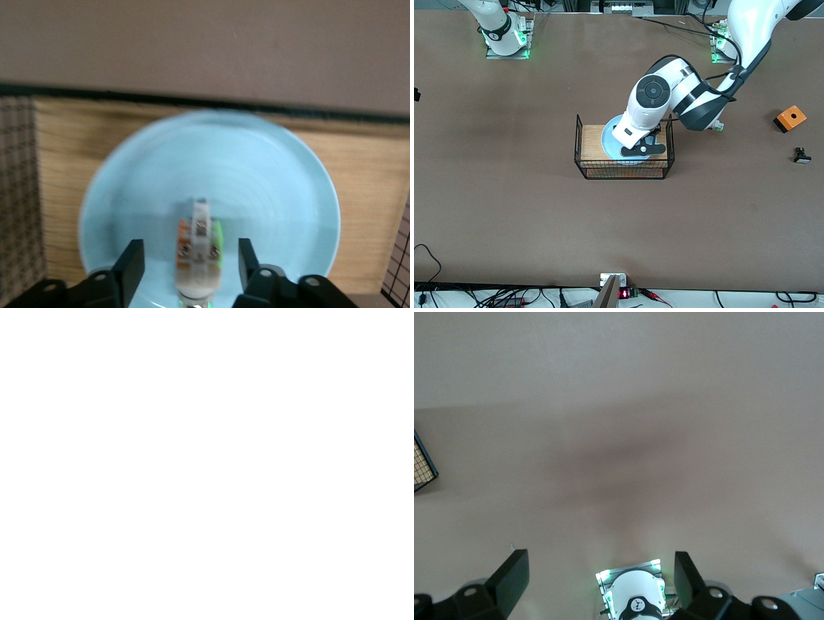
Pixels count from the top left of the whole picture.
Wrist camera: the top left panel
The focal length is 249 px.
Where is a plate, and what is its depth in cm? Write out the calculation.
Location: (212, 160)
Opposite edges: (82, 210), (338, 207)
Apparent size = sqrt((338 - 82)^2 + (210 - 207)^2) = 256 px
Physical size ≈ 18.2 cm
Distance = focal length * physical size / apparent size = 249 * 18.2 / 256 = 17.7 cm
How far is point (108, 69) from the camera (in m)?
0.310
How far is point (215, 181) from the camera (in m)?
0.185
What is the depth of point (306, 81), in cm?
33.2
